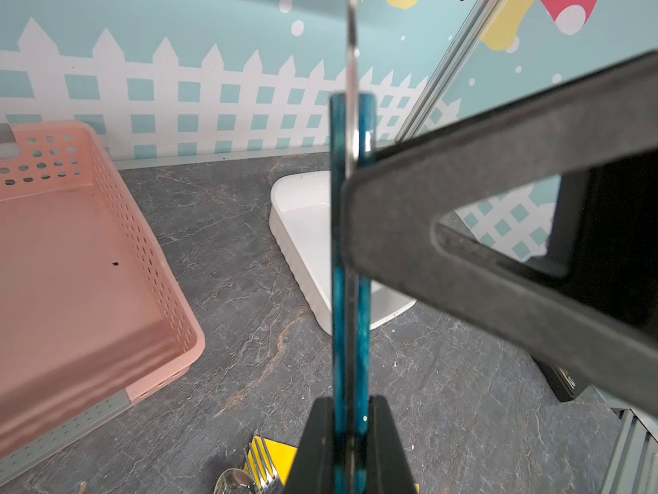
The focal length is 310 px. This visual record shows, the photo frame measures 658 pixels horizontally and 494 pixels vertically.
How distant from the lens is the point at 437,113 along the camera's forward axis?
750 mm

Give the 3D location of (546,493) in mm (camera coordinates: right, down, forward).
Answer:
(303, 319, 420)

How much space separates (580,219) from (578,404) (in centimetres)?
65.4

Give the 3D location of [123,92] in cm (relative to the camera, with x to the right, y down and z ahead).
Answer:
(-26.6, -18.8, 42.0)

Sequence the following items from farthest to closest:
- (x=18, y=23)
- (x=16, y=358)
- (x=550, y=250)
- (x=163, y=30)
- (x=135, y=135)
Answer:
(x=135, y=135)
(x=163, y=30)
(x=18, y=23)
(x=16, y=358)
(x=550, y=250)

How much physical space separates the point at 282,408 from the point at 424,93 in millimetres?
702

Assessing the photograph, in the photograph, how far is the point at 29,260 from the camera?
351 mm

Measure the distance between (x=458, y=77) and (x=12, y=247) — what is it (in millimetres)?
804

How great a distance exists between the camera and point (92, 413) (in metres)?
0.239

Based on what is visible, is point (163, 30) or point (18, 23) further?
point (163, 30)

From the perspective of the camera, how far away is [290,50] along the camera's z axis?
0.490 metres

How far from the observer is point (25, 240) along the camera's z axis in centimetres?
36.0

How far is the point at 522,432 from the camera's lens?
1.508 feet

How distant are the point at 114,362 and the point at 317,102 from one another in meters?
0.498

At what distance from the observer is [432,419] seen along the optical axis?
16.52 inches

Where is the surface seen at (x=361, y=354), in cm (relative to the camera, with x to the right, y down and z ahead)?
(0.7, 2.2, 6.9)

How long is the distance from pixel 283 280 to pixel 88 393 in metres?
0.229

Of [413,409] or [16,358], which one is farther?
[413,409]

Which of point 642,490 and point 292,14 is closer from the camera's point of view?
point 292,14

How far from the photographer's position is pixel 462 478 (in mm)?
391

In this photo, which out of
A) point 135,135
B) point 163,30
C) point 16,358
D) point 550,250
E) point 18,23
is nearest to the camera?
point 550,250

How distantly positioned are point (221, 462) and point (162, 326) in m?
0.146

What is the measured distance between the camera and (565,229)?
0.259 feet
